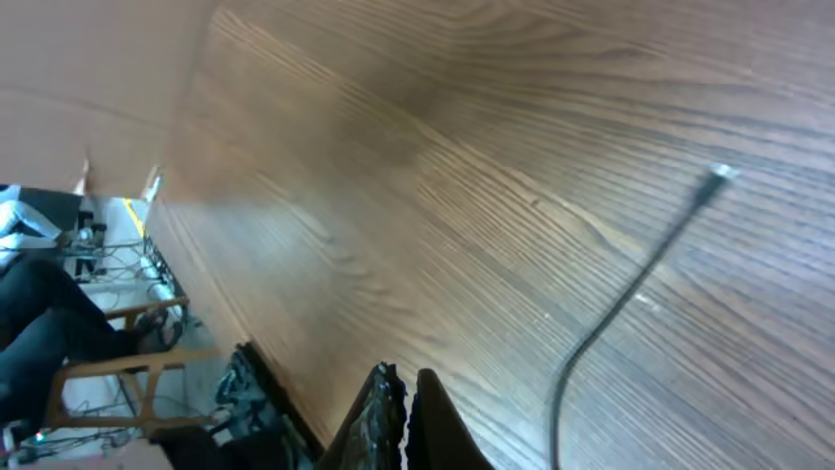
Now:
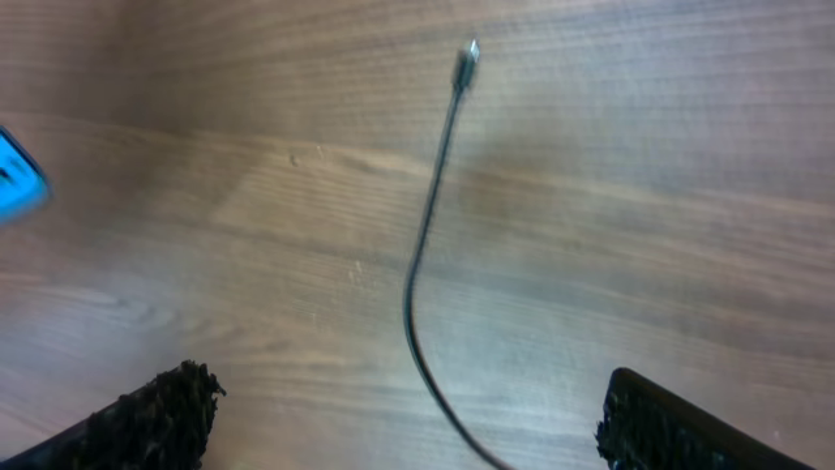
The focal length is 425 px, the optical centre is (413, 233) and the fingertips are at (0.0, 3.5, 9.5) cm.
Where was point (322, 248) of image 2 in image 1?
[521, 286]
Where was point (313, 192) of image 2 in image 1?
[539, 238]
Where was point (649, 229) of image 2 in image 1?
out of view
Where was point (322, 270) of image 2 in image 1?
[510, 304]
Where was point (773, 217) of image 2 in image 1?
out of view
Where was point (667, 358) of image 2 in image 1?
out of view
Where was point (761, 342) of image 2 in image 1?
out of view
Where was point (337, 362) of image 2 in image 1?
[480, 383]
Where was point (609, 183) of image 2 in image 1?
out of view
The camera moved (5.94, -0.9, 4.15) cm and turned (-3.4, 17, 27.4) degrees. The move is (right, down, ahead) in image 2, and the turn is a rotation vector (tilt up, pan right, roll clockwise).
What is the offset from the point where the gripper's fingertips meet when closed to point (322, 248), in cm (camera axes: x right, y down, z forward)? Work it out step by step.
Same point in image 1: (521, 286)
Lens distortion: small
Without the rotation = (521, 286) rotated by (3.4, -17, -27.4) degrees = (403, 236)
Shift in x = 403 - 322 = 81 px
Pixels from centre = 403 - 413 = -10 px
Depth = (focal length · move right - pixels from centre · move ahead) / shift = (425 · 5.94 - (-10) · 4.15) / 81 = (2524.5 - (-41.5)) / 81 = 2566 / 81 = 31.7 cm
Right of the camera = (x - centre x) · depth / focal length = (322 - 413) · 31.7 / 425 = -6.8 cm
Down from the camera = (y - centre y) · depth / focal length = (248 - 233) · 31.7 / 425 = 1.1 cm
From the fingertips = (right, down, depth) - fingertips = (-6.8, 1.1, 31.7) - (0.0, 3.5, 9.5) = (-6.8, -2.4, 22.2) cm
If I closed now, would that point be between the fingertips? no
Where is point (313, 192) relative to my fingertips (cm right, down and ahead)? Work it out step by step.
Same point in image 1: (539, 238)
Lens distortion: small
Without the rotation = (539, 238) rotated by (3.4, -17, -27.4) degrees = (397, 186)
Shift in x = 397 - 313 = 84 px
Pixels from centre = 397 - 413 = -16 px
Depth = (focal length · move right - pixels from centre · move ahead) / shift = (425 · 5.94 - (-16) · 4.15) / 84 = (2524.5 - (-66.4)) / 84 = 2590.9 / 84 = 30.8 cm
Right of the camera = (x - centre x) · depth / focal length = (313 - 413) · 30.8 / 425 = -7.2 cm
Down from the camera = (y - centre y) · depth / focal length = (192 - 233) · 30.8 / 425 = -3.0 cm
From the fingertips = (right, down, depth) - fingertips = (-7.2, -3.0, 30.8) - (0.0, 3.5, 9.5) = (-7.2, -6.5, 21.3) cm
If I closed now, would that point be between the fingertips? no
